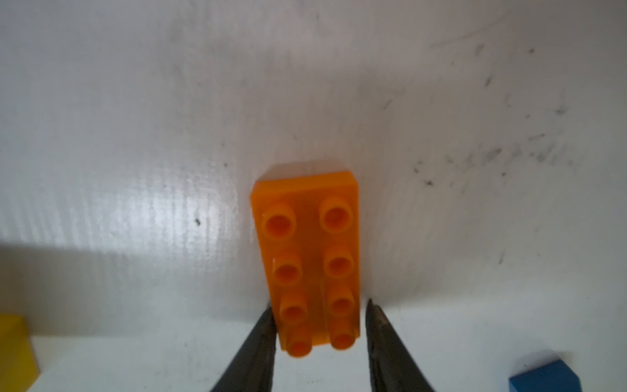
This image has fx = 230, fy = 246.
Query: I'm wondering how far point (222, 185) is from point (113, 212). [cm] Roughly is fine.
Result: 3 centimetres
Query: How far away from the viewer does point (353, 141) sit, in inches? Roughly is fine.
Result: 3 inches
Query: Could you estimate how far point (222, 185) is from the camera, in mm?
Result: 76 millimetres
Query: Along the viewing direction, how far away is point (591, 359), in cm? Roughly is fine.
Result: 15 centimetres
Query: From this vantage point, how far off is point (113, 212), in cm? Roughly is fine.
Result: 7 centimetres
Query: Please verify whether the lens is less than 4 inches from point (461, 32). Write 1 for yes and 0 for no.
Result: 1
